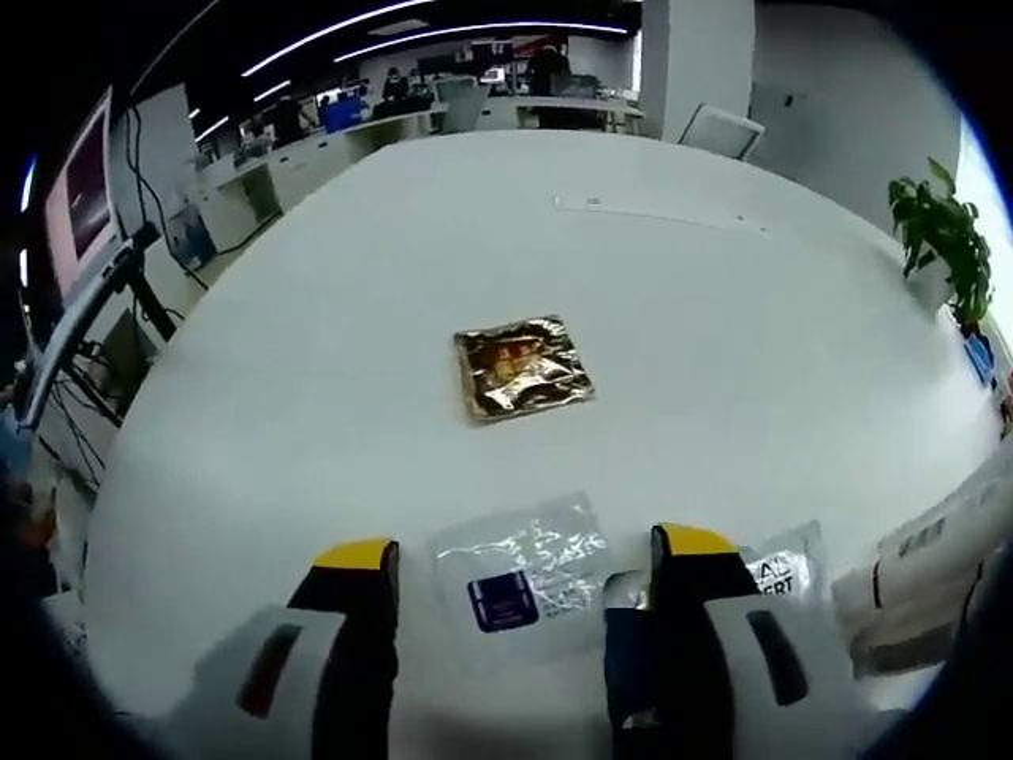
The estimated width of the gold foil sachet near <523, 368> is 6.2 centimetres.
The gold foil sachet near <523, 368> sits 17.5 centimetres from the camera.
